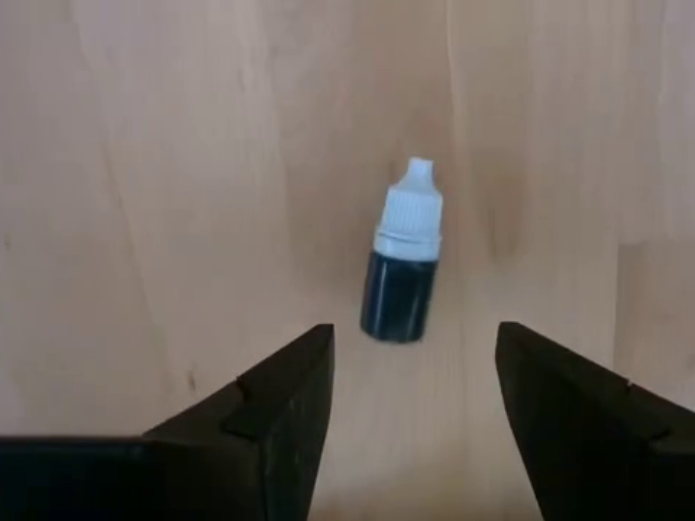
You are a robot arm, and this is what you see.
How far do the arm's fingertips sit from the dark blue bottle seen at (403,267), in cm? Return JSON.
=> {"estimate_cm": 2.1}
